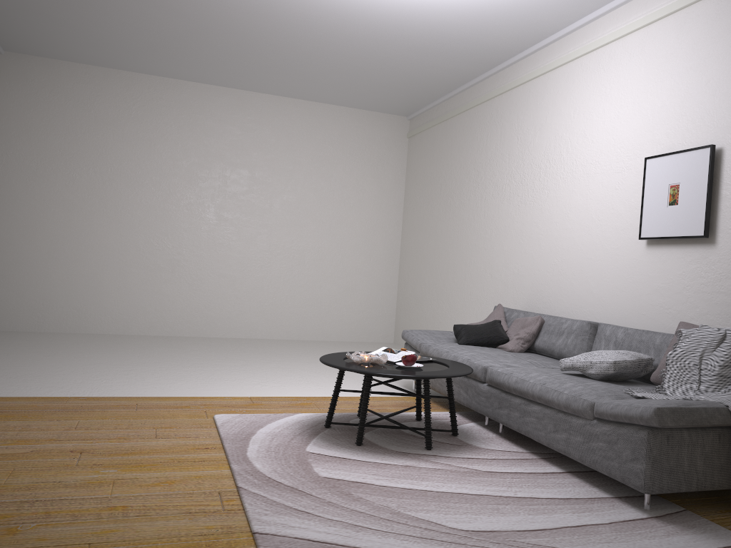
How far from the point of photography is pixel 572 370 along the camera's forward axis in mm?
3878

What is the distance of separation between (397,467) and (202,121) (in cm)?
614

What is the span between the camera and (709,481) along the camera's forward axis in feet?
9.44

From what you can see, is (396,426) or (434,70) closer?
(396,426)

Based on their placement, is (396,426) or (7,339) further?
(7,339)

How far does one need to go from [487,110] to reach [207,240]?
3.85 m

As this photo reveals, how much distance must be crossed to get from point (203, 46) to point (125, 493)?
5225mm

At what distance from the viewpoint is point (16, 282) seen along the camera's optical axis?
24.2 ft

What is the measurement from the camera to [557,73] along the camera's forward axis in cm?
561

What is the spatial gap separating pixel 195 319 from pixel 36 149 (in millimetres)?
2703

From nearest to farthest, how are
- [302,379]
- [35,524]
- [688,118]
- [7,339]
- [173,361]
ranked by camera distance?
[35,524], [688,118], [302,379], [173,361], [7,339]

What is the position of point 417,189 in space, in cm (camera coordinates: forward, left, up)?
(854, -36, 115)

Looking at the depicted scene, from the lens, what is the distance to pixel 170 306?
7951mm

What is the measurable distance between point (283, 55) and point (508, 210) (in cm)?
289

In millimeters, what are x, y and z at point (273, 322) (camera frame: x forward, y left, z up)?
(8395, 1563, -630)

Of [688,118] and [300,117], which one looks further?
[300,117]

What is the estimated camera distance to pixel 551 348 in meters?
4.72

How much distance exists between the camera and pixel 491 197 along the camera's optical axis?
6.59 meters

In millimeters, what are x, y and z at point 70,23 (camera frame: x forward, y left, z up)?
(6221, 3153, 2468)

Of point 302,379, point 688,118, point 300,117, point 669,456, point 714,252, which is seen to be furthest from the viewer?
point 300,117

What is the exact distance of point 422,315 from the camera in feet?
26.5

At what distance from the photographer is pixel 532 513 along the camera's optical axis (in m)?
2.69

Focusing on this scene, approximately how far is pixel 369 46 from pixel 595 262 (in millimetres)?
3111
